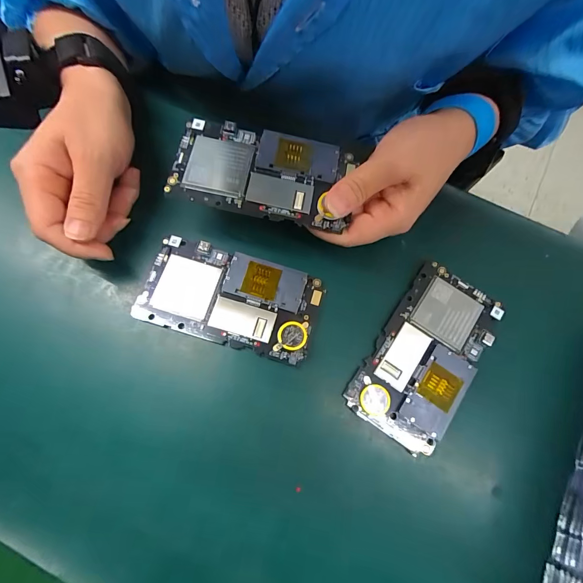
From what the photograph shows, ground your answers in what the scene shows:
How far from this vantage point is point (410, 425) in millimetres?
220

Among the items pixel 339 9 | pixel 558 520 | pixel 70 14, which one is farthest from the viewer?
pixel 70 14

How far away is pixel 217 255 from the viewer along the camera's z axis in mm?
249

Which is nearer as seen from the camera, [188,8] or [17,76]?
[188,8]

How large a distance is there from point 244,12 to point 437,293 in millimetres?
221

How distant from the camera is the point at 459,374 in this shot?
22.9 centimetres

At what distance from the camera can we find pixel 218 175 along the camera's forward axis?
226 millimetres

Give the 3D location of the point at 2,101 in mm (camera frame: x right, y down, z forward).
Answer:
(-184, -121, 212)

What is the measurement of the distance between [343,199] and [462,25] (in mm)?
113

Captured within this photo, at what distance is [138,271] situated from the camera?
0.253 meters

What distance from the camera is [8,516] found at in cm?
18.9

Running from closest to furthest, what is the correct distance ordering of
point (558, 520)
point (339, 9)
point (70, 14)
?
point (339, 9), point (558, 520), point (70, 14)

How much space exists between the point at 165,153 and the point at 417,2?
0.692 feet

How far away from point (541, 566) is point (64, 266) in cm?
37.5

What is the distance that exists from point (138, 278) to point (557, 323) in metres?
0.326

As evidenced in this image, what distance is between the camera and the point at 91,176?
0.204 metres

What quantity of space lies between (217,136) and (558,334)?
0.986ft

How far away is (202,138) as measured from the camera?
0.235 metres

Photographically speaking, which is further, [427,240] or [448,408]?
[427,240]

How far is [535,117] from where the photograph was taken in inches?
10.23

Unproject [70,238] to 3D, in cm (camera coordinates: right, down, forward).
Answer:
(-13.8, -3.3, 20.8)

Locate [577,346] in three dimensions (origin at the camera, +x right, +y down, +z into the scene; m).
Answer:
(0.218, 0.042, 0.253)
